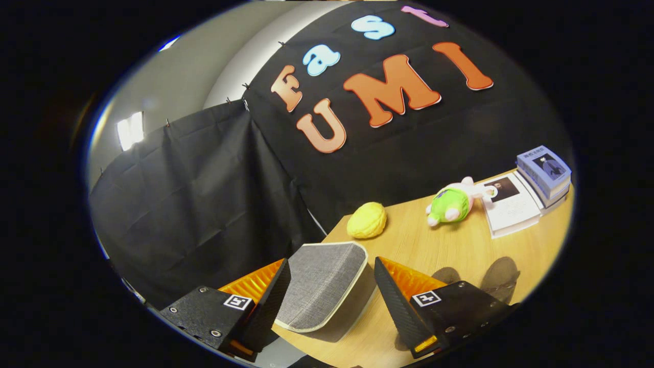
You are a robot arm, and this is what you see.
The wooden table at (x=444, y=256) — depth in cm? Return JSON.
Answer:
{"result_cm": 33.0}
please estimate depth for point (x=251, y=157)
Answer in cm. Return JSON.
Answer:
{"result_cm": 106.8}
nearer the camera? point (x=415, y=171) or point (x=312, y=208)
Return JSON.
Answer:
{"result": "point (x=415, y=171)"}
